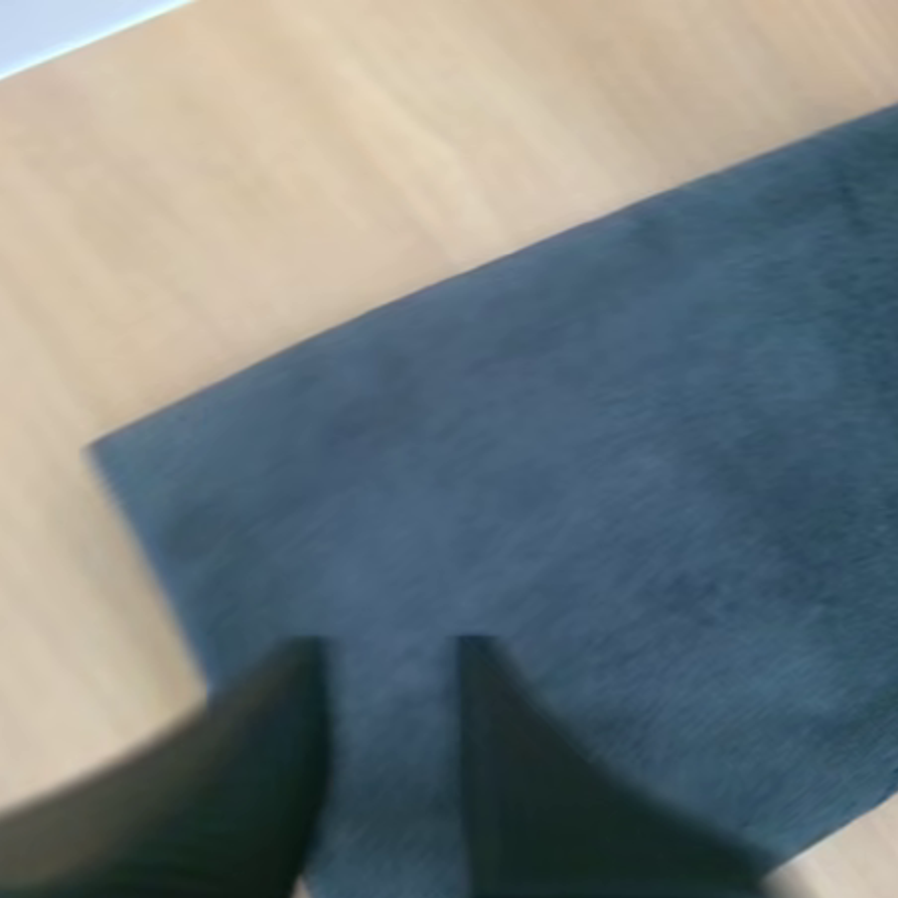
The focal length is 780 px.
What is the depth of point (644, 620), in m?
0.224
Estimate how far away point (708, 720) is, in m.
0.218
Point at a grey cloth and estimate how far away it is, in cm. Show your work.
Pixel: (742, 448)
Edges: (551, 238), (800, 849)
Apparent span = √((800 − 551)² + (849 − 238)²) = 660 px
Actual span ≈ 19.6 cm
Distance from the camera = focal length × actual span ÷ apparent span = 780 × 19.6 ÷ 660 = 23.2 cm
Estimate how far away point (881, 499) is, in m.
0.249
